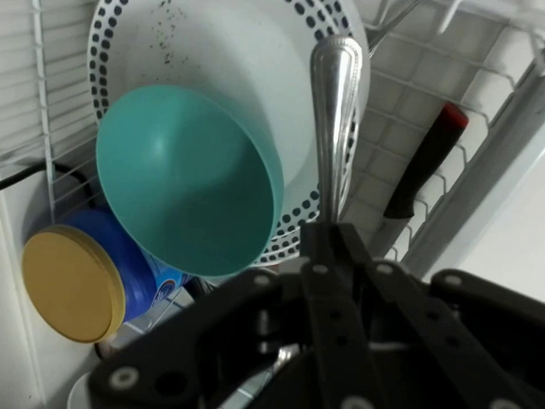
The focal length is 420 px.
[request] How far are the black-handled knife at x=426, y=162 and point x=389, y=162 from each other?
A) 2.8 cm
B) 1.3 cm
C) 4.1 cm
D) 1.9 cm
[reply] C) 4.1 cm
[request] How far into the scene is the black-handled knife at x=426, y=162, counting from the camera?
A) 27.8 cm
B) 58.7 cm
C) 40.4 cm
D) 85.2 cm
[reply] C) 40.4 cm
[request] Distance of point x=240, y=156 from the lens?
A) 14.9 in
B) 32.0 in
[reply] A) 14.9 in
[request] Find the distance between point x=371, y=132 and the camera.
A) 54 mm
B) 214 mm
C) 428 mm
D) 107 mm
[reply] C) 428 mm
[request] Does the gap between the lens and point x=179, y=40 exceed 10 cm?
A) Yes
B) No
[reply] A) Yes
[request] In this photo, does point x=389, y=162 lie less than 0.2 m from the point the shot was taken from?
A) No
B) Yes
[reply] A) No
